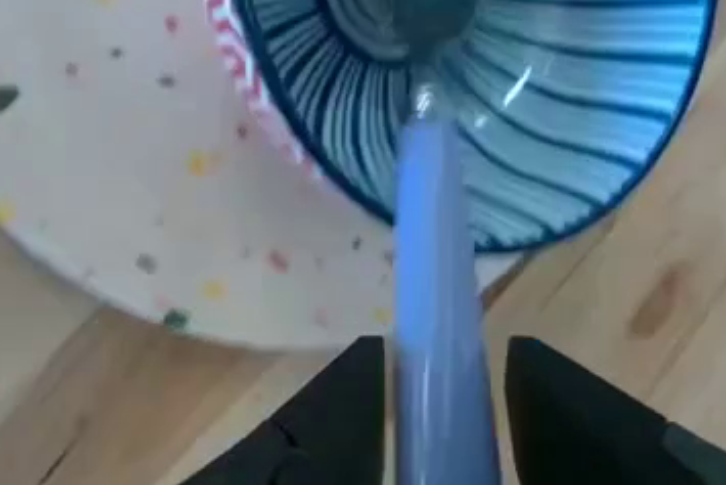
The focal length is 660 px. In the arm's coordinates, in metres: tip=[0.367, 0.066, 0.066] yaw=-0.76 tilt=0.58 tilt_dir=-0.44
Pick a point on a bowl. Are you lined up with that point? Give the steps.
Bowl: at (567, 74)
Spot straight below the gripper: (287, 288)
Offset right in the picture ≈ 0.061 m
Offset up in the picture ≈ 0.054 m
Picture right, in the arm's axes = (cos(yaw), sin(yaw)) = (cos(-0.76), sin(-0.76)) = (0.725, -0.689)
Picture up, in the arm's axes = (-sin(yaw), cos(yaw)) = (0.689, 0.725)
Move = offset right × picture right + offset up × picture up = 0.061 × (0.725, -0.689) + 0.054 × (0.689, 0.725) = (0.081, -0.003) m
New position = tip + move = (0.367, 0.066) + (0.081, -0.003) = (0.448, 0.063) m
Distance to move = √(0.081² + (-0.003)²) = 0.081 m
Lined up (within 0.02 m)? 0.081 ≥ 0.02, so no
